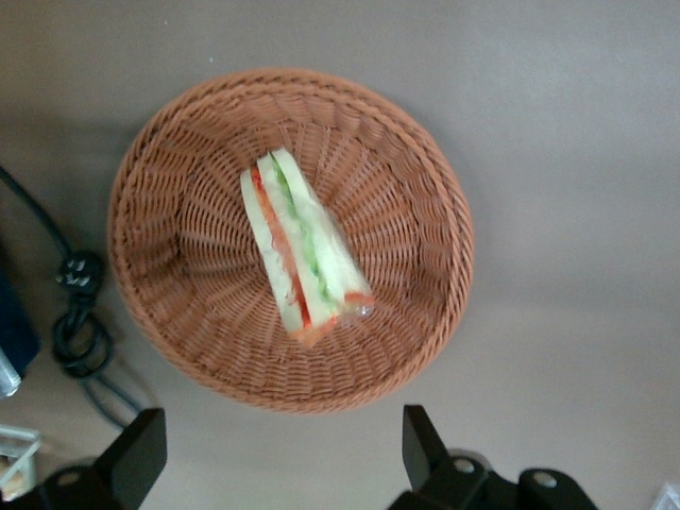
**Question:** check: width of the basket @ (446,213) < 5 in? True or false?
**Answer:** false

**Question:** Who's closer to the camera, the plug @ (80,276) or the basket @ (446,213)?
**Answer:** Looks like the basket.

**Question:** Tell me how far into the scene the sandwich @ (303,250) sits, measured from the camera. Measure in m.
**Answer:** About 0.275 m.

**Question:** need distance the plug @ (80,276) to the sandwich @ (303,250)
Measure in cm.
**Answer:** Approximately 24.0 cm.

